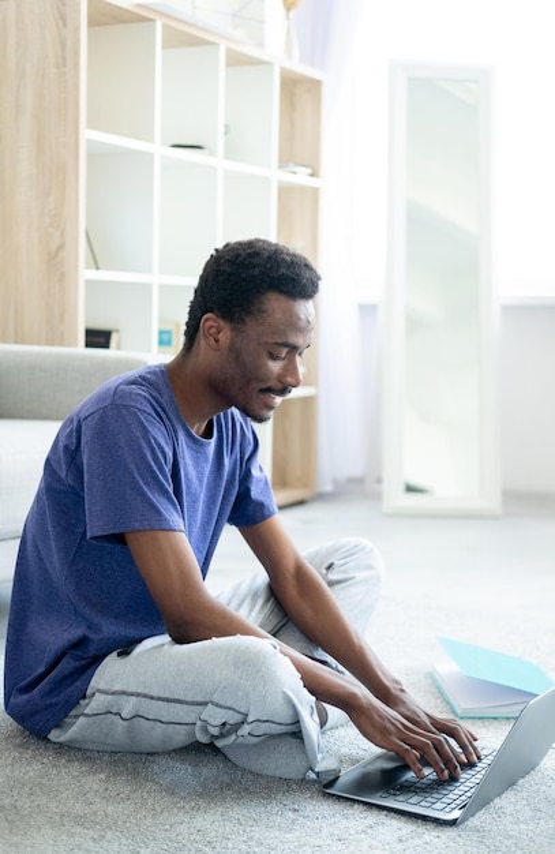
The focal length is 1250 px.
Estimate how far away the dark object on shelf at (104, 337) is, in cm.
366.4
